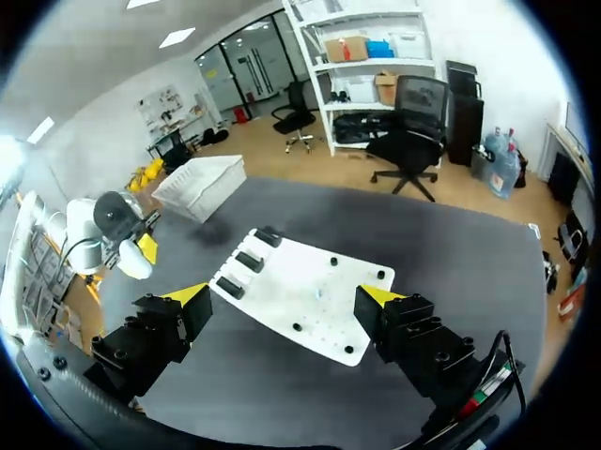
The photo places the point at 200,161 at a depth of 2.4 ft.
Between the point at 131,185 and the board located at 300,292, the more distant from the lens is the point at 131,185.
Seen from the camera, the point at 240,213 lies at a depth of 1.7 ft.
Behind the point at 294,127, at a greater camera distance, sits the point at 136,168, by 3.6 ft.
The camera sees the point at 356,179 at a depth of 5.5 ft.
